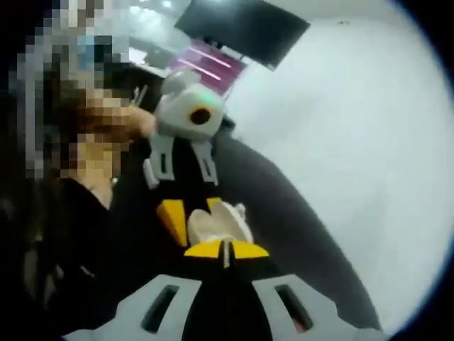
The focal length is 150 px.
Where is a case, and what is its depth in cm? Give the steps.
Pixel: (216, 224)
Endpoints: (187, 224), (246, 221)
Span in pixels = √((246 - 187)² + (224 - 221)²) = 59 px
Actual span ≈ 5.5 cm
Distance from the camera = focal length · actual span / span in pixels = 150 · 5.5 / 59 = 14.0 cm
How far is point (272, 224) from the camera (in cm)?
27.6
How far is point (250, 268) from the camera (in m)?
0.07
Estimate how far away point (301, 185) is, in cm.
69.5
